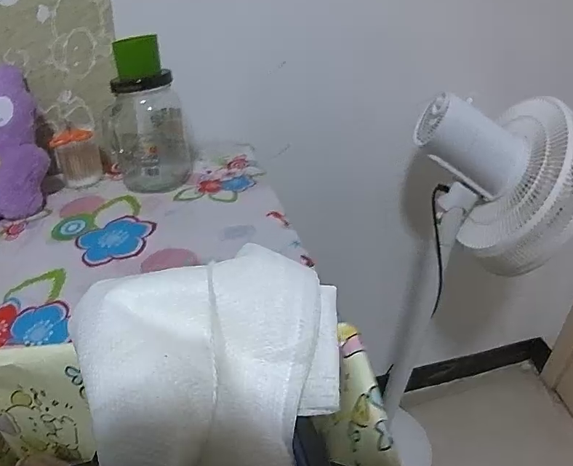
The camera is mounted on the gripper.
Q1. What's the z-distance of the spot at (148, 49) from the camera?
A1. 449 millimetres.

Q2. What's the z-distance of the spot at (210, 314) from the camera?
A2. 104 millimetres.

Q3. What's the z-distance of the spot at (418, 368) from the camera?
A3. 1093 millimetres.

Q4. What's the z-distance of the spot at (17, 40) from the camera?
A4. 500 millimetres.

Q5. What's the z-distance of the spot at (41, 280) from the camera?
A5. 372 millimetres.

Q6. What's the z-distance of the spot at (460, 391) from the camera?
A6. 1146 millimetres.

